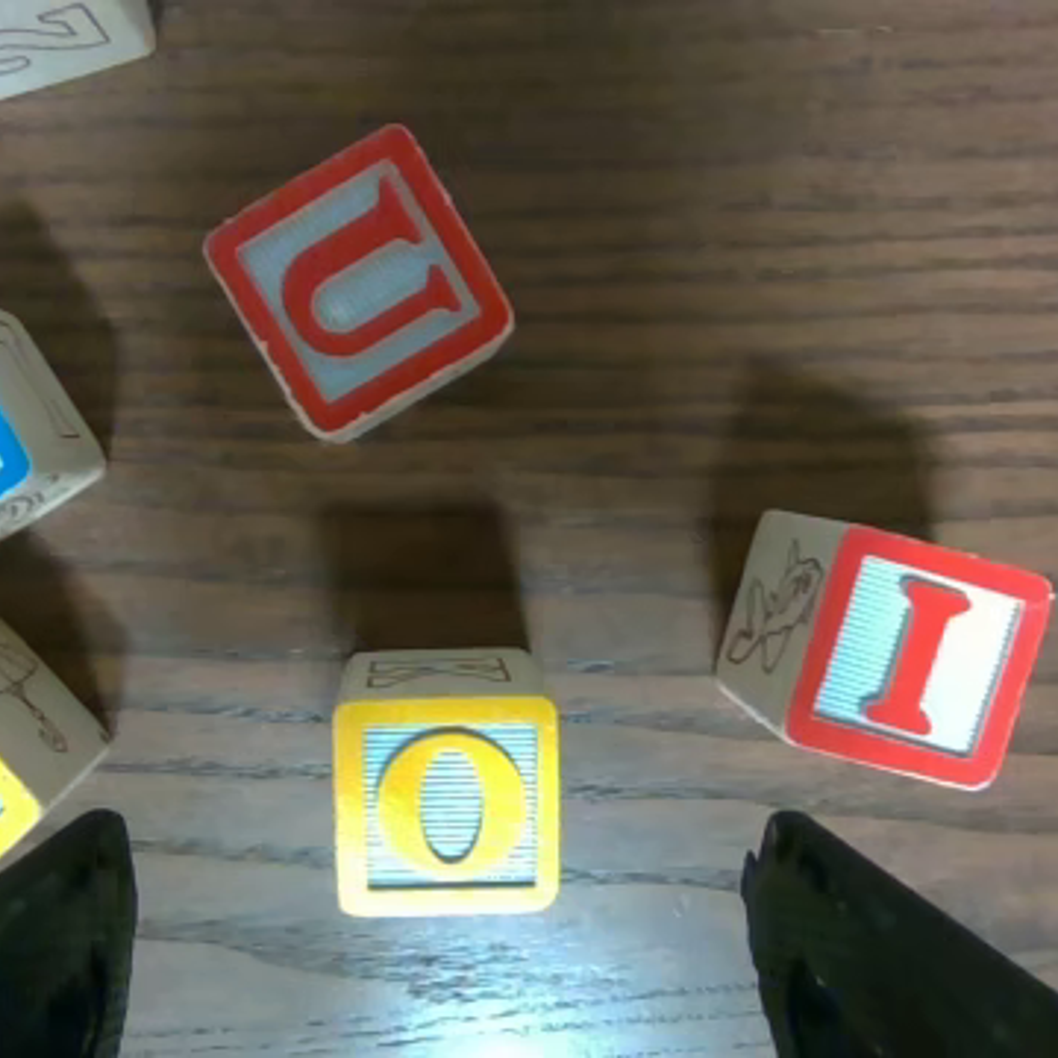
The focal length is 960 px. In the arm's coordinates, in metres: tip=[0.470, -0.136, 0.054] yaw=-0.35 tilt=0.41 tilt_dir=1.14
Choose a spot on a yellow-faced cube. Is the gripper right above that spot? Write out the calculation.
Yellow-faced cube: pixel (448, 780)
Going straight down, the gripper lands at: (417, 779)
Gap right in the image ≈ 0.004 m
Gap up in the image ≈ -0.001 m
Image right, in the arm's axes = (cos(yaw), sin(yaw)) = (cos(-0.35), sin(-0.35)) = (0.939, -0.343)
Image up, in the arm's axes = (-sin(yaw), cos(yaw)) = (0.343, 0.939)
Move = gap right × image right + gap up × image up = 0.004 × (0.939, -0.343) + (-0.001) × (0.343, 0.939) = (0.003, -0.002) m
New position = tip + move = (0.470, -0.136) + (0.003, -0.002) = (0.473, -0.138) m
Length of the move = √(0.003² + (-0.002)²) = 0.004 m
Lined up (within 0.02 m)? 0.004 < 0.02, so yes
